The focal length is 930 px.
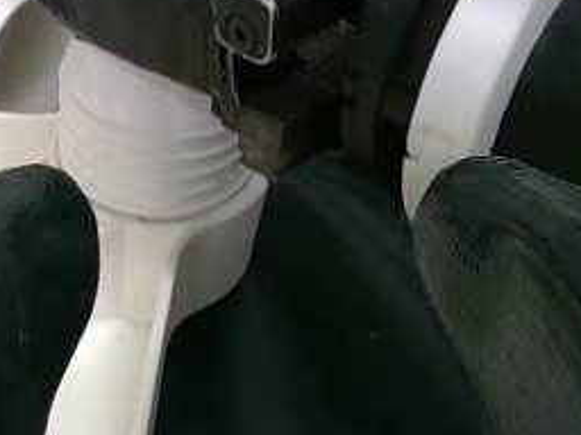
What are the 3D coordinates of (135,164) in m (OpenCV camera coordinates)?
(-0.031, -0.011, 0.183)

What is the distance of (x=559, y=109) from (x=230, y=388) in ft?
0.40

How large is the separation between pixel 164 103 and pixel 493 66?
7.2cm

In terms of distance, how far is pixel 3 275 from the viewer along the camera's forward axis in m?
0.07

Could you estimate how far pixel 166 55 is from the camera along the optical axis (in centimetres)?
14.7

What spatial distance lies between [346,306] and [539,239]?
0.531 feet

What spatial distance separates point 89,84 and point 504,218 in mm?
110

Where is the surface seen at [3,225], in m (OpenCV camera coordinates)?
(-0.025, 0.001, 0.078)

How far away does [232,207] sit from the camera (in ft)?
0.65

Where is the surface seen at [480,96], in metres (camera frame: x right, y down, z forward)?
(0.023, -0.015, 0.118)

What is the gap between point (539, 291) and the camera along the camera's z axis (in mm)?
76

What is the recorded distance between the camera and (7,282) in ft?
0.24

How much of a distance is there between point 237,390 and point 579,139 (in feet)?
0.40

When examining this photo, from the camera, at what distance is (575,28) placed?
11.6 centimetres

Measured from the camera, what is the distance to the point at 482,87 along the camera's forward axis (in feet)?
0.39

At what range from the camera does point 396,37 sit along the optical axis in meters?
0.13

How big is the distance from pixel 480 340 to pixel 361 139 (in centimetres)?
5.6

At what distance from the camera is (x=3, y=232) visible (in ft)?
0.25
